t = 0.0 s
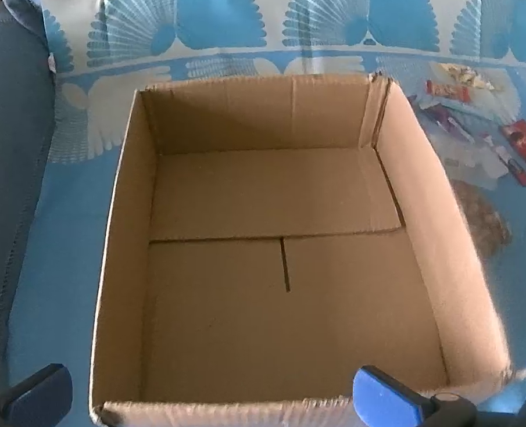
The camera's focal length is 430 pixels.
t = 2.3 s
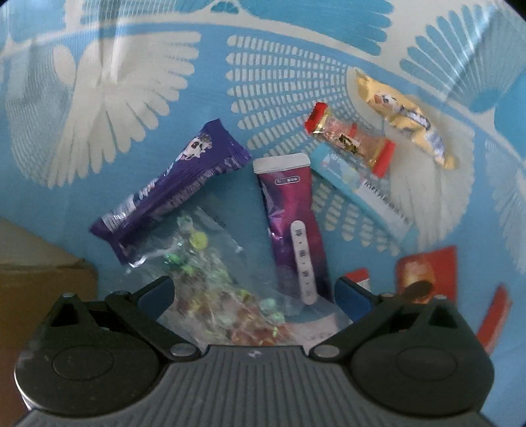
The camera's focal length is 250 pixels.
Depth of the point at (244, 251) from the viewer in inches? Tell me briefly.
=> 6.5 in.
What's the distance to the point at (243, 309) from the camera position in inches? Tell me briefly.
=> Roughly 6.2 in.
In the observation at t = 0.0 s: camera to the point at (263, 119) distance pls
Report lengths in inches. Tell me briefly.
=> Depth: 19.3 in.
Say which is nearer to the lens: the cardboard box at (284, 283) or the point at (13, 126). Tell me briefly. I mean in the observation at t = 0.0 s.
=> That's the cardboard box at (284, 283).
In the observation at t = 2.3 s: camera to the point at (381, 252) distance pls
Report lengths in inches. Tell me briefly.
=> About 6.6 in.
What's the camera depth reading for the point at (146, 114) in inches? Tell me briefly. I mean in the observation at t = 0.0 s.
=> It's 18.2 in away.
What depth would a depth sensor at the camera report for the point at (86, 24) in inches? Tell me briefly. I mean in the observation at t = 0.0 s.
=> It's 23.0 in away.
